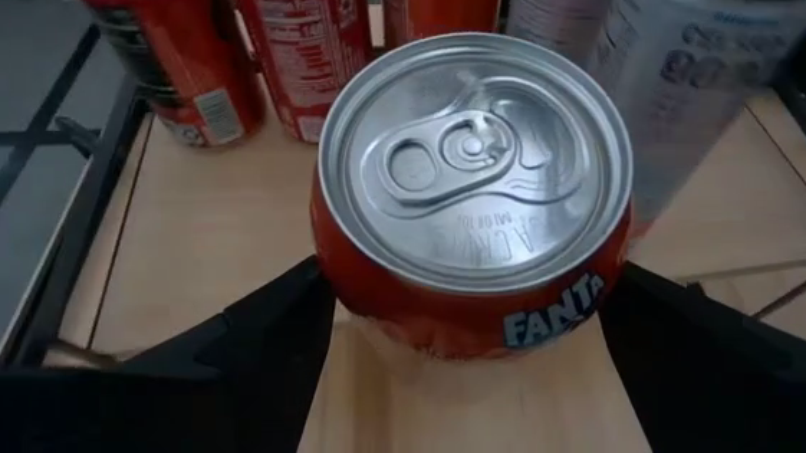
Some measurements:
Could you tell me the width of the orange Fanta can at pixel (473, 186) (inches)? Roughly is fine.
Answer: Approx. 2 inches
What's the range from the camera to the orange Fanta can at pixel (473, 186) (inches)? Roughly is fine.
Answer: Approx. 3 inches
